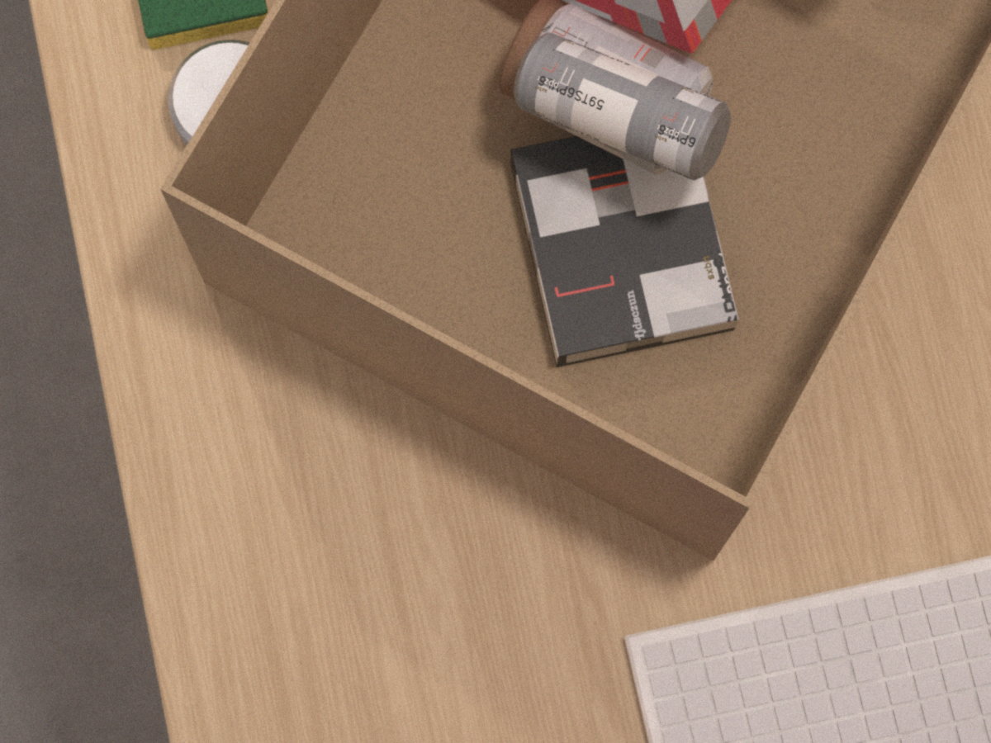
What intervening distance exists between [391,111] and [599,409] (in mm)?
258

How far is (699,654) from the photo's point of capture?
152.4 centimetres

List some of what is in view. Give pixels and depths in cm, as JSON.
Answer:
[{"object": "can", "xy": [622, 106], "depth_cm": 144.9}]

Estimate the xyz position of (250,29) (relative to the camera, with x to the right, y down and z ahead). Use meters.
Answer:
(-0.174, -0.244, 1.632)

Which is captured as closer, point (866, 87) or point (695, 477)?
point (695, 477)

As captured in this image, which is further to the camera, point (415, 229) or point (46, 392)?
point (46, 392)

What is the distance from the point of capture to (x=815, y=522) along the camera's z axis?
5.110 feet

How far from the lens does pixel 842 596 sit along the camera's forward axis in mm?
1532

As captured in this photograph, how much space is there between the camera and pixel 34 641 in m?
2.360

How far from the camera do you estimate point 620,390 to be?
1.574 metres

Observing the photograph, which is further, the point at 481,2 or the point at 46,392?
the point at 46,392

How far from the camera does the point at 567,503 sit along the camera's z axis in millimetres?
1560

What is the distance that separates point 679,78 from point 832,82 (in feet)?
0.540

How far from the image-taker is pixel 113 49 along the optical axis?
1.631 meters

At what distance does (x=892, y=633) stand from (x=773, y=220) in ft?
0.980

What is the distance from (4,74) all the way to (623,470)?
1.289 metres

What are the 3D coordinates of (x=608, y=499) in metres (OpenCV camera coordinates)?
(0.076, 0.087, 1.547)

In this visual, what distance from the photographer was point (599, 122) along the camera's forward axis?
1.459 metres
